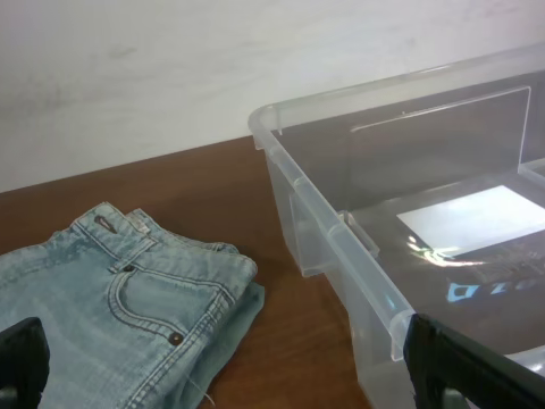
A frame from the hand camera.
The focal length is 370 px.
Relative to the fingertips, the closer of the blue jeans at <143, 297> and the container at <428, 163> is the blue jeans.
